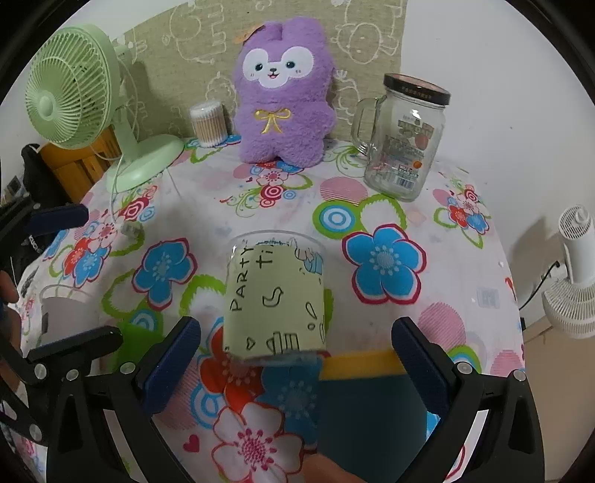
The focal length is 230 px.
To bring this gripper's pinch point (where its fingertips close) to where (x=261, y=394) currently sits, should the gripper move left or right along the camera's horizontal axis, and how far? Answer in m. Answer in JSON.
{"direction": "left", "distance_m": 0.025}

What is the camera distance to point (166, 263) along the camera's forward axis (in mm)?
202

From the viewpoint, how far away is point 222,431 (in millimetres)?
117

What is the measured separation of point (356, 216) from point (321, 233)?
45 mm

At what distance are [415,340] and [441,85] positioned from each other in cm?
35.4

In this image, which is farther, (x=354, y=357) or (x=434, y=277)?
(x=434, y=277)

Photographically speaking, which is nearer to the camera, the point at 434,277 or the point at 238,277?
the point at 238,277

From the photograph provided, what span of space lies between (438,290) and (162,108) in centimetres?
52.7

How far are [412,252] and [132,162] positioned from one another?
0.44 meters

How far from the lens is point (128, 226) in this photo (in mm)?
211

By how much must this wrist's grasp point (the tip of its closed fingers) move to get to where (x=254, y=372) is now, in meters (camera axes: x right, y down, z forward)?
(-0.030, 0.048, 0.016)

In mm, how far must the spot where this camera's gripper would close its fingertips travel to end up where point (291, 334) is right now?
23

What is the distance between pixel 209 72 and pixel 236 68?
9.8cm

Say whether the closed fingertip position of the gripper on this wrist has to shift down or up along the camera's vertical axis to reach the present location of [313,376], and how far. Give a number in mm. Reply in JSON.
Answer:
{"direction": "down", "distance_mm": 49}

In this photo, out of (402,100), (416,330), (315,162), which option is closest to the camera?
(416,330)

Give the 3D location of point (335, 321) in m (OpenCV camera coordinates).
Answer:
(0.030, 0.052, 0.167)

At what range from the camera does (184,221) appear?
236 mm

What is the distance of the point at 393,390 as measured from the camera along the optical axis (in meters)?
0.09

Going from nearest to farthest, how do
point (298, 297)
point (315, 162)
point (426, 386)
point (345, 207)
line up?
point (426, 386)
point (298, 297)
point (345, 207)
point (315, 162)

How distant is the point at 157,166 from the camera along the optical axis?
303 millimetres

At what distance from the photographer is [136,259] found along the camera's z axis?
0.21 meters

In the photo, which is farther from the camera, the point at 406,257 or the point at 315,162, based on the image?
the point at 315,162

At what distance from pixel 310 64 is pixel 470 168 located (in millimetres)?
325

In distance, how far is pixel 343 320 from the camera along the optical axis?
0.17 metres

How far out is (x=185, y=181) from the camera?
0.930 feet

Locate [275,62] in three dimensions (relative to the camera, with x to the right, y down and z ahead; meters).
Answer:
(-0.024, -0.224, 0.198)

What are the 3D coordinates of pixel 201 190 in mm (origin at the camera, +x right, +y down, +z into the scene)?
(-121, -80, 267)
